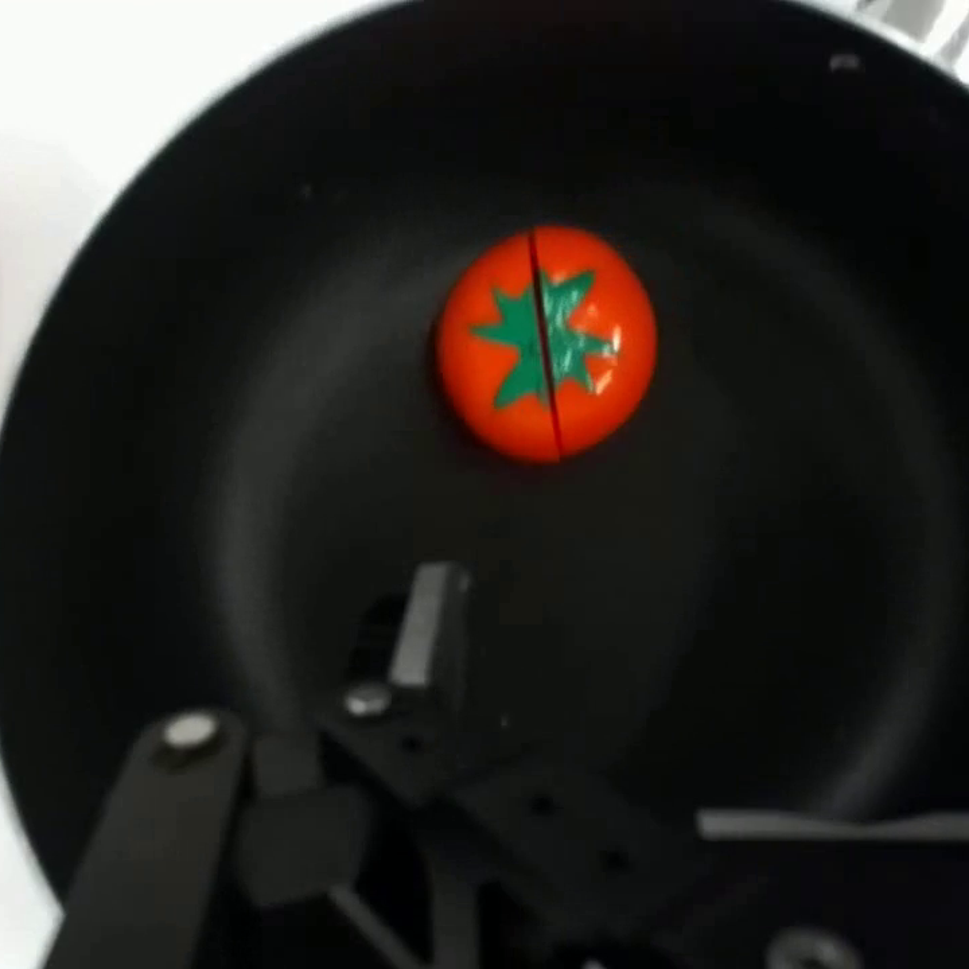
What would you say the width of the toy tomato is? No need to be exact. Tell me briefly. Around 2 in, I'd say.
